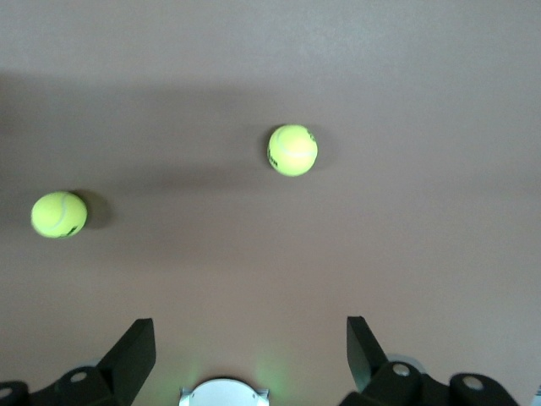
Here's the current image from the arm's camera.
<question>Is the spot at 183,316 set back farther from the camera than the spot at 392,77? True or false?</question>
<answer>True</answer>
<question>Q: distance between the spot at 235,108 and the spot at 315,161?</question>
<answer>14.0 cm</answer>
<question>The spot at 392,77 and the spot at 311,174: distance?</question>
<answer>17.4 cm</answer>
<question>Compute the depth of the spot at 52,65 in camera coordinates.</question>
<answer>42.9 cm</answer>
<question>How far back from the lens is the spot at 235,108?</question>
<answer>45.7 cm</answer>
